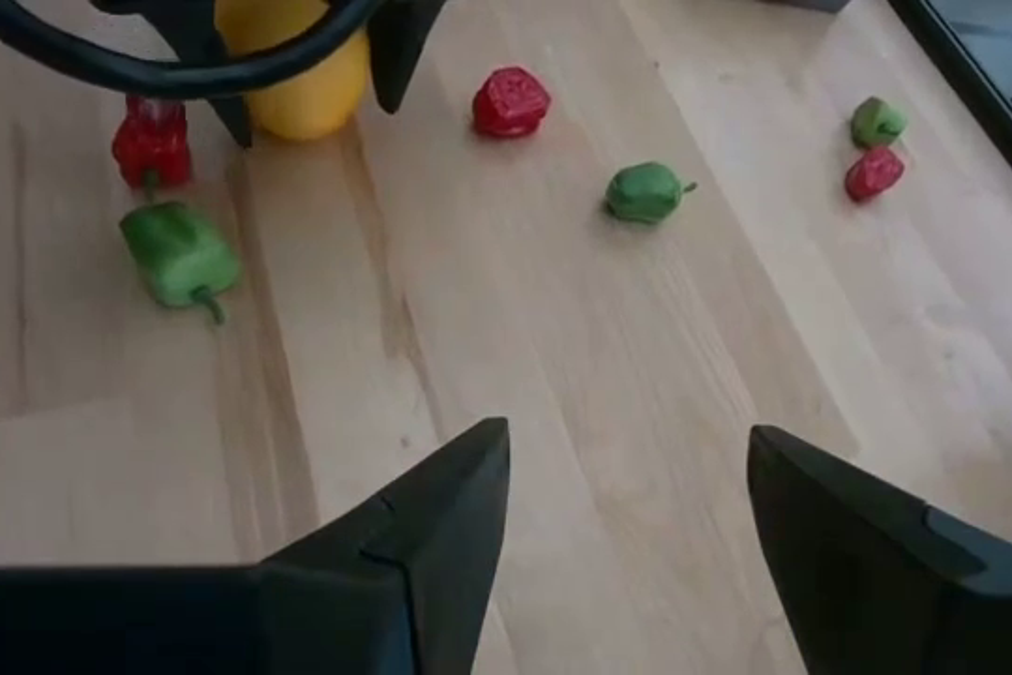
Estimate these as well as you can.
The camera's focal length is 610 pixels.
Q: In the image, is the yellow lemon down or up with respect to the green pepper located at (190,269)?
(A) down
(B) up
A: B
Q: If the camera stays put, does the green pepper need to go right or left to end up horizontally centred?
(A) right
(B) left
A: A
Q: If the gripper fingers can only open to 2 inches, is the green pepper narrow enough to fit between them?
(A) No
(B) Yes
A: B
Q: To be horizontally centred in the wrist-camera photo, does the yellow lemon need to move right or left?
(A) right
(B) left
A: A
